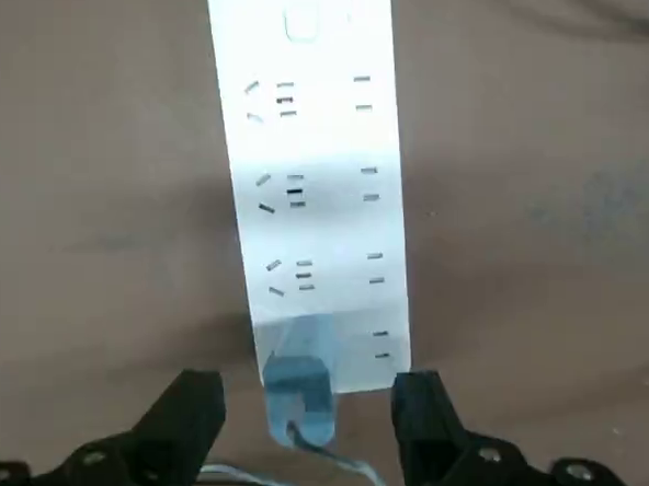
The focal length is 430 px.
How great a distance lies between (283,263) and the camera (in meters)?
0.210

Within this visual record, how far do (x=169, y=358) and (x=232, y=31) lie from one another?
17.2cm

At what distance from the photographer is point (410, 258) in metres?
0.233

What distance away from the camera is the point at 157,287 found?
229 mm

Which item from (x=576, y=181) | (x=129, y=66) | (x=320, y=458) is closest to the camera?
(x=129, y=66)

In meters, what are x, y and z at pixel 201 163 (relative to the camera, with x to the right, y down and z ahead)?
(-0.062, -0.040, 0.217)

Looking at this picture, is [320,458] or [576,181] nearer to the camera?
[576,181]

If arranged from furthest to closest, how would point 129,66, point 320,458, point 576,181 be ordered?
point 320,458 → point 576,181 → point 129,66

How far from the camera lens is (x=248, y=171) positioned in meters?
0.202

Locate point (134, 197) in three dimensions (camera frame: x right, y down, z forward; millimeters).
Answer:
(-97, -23, 219)

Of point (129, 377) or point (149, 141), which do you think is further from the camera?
point (129, 377)

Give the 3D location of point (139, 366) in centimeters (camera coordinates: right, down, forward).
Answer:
(-10.3, 6.9, 23.8)

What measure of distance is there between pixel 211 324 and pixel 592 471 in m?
0.191

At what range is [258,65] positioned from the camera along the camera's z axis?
19.3 cm

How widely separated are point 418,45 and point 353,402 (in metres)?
0.200

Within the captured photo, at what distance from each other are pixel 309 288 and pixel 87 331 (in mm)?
126

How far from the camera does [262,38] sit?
190 millimetres

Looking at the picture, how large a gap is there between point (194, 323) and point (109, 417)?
77 millimetres

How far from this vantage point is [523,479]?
85 millimetres

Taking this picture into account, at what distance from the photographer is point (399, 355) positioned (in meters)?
0.221

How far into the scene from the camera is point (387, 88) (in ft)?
0.646

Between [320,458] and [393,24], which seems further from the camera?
[320,458]

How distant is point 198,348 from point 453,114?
0.613ft
